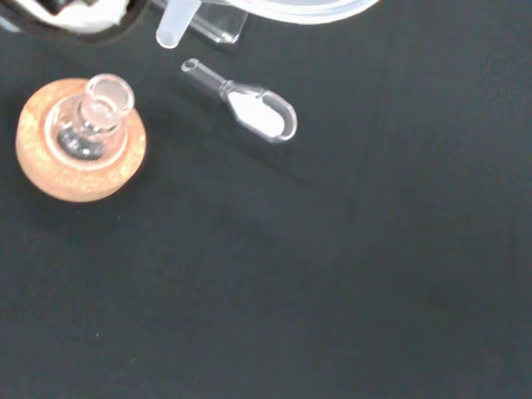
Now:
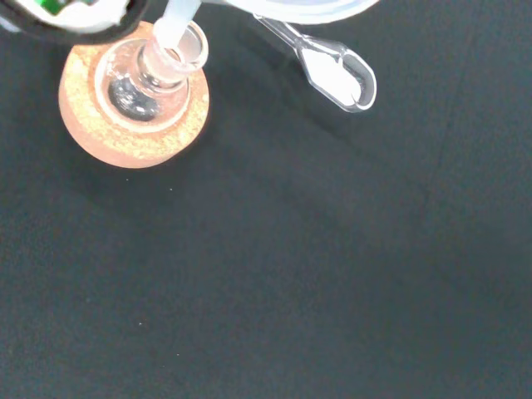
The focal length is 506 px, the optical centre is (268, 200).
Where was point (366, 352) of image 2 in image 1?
[307, 350]
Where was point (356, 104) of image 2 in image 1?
[278, 136]
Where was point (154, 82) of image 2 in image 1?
[94, 129]
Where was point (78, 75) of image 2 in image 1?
[30, 127]
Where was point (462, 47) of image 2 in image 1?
[376, 81]
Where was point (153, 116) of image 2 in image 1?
[96, 157]
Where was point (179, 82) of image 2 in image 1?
[114, 127]
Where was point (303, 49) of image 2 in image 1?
[229, 93]
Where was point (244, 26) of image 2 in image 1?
[176, 76]
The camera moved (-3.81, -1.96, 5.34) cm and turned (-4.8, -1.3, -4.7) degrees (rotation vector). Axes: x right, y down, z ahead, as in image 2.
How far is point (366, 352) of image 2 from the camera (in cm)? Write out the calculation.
Same point in image 1: (307, 350)
Lens distortion: small
Without the rotation = (307, 350) rotated by (4.8, 1.3, 4.7) degrees = (307, 308)
Parallax in x = 307 - 366 = -59 px
Pixels from centre = 307 - 268 = 39 px
Depth = (focal length * move right - pixels from centre * move ahead) / parallax = (506 * (-3.81) - 39 * 5.34) / (-59) = (-1927.86 - 208.26) / (-59) = -2136.12 / (-59) = 36.2 cm
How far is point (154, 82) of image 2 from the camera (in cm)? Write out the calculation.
Same point in image 1: (94, 129)
Lens distortion: small
Without the rotation = (94, 129) rotated by (4.8, 1.3, 4.7) degrees = (112, 72)
Parallax in x = 112 - 154 = -42 px
Pixels from centre = 112 - 268 = -156 px
Depth = (focal length * move right - pixels from centre * move ahead) / parallax = (506 * (-3.81) - (-156) * 5.34) / (-42) = (-1927.86 - (-833.04)) / (-42) = -1094.82 / (-42) = 26.1 cm
